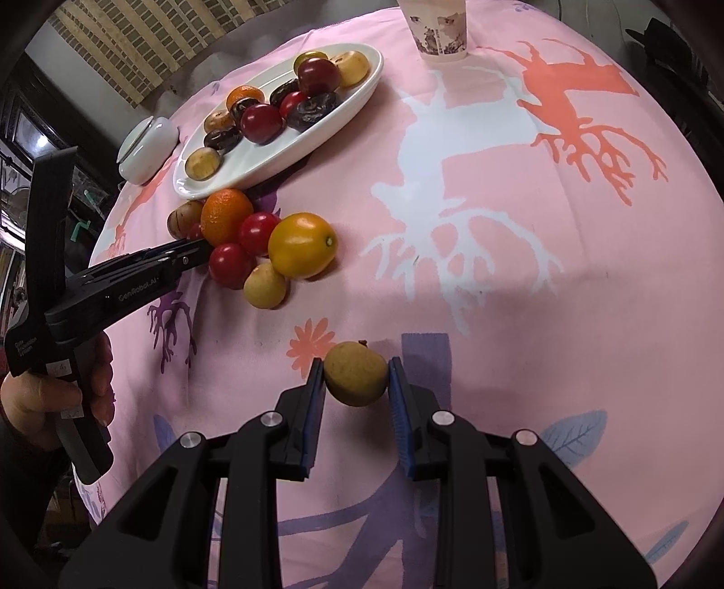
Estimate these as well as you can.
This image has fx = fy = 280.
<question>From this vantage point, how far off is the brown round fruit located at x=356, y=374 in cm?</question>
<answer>about 10.7 centimeters</answer>
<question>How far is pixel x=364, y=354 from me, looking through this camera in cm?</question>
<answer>about 11.1 centimeters</answer>
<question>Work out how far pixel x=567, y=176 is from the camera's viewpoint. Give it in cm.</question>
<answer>about 11.8 centimeters</answer>
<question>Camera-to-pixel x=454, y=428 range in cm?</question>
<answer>about 7.0 centimeters</answer>
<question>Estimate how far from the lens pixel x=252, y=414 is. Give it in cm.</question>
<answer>about 15.0 centimeters</answer>
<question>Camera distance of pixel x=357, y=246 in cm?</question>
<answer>about 16.2 centimeters</answer>
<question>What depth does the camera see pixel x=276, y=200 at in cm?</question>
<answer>about 20.0 centimeters</answer>
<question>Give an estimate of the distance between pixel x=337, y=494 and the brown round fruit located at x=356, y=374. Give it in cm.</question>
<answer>about 7.4 centimeters</answer>
